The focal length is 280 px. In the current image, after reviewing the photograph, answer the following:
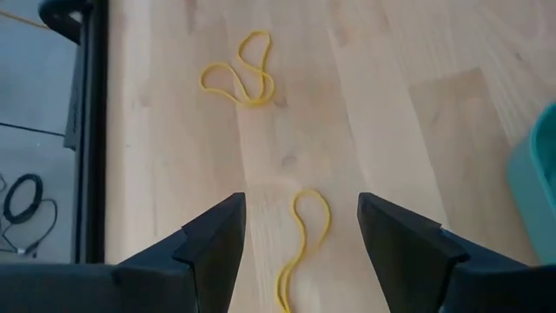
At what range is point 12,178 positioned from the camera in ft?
5.28

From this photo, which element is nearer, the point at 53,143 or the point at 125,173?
the point at 125,173

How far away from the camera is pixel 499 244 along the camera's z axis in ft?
0.56

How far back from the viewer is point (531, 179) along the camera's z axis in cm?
13.7

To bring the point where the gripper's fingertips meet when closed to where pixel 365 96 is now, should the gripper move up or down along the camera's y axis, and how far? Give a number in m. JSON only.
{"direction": "up", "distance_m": 0.068}

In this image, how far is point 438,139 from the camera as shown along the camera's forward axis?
192 mm

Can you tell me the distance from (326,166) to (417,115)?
0.245 feet

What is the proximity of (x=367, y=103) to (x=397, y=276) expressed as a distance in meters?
0.16

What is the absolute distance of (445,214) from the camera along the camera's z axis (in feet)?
0.60

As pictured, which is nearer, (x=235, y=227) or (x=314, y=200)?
(x=235, y=227)

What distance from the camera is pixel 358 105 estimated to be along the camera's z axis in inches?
8.52

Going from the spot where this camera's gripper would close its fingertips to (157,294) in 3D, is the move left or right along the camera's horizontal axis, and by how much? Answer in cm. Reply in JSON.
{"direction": "left", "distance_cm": 2.9}

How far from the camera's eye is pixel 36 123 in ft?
5.51

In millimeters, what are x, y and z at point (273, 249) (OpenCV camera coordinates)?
(-5, 69, 217)

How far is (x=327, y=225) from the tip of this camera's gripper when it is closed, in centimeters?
10.3

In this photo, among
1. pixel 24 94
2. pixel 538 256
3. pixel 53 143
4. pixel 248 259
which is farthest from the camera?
pixel 24 94

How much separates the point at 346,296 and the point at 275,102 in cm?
16.0

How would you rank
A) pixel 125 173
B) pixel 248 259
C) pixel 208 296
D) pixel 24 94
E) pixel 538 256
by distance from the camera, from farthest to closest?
pixel 24 94 > pixel 125 173 > pixel 248 259 > pixel 538 256 > pixel 208 296

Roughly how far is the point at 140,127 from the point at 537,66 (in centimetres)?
33.2

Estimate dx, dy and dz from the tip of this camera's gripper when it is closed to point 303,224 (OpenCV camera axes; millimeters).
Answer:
(7, 30, 103)

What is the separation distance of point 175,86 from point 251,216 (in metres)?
0.16

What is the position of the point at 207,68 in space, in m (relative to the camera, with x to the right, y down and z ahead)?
(-0.072, -0.090, 0.276)

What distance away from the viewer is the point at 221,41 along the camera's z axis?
0.28 metres

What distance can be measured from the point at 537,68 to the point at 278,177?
189 millimetres

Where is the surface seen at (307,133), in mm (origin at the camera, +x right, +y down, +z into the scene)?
(21, -21, 226)

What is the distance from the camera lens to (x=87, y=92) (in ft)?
1.02

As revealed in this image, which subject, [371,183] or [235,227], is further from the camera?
[371,183]
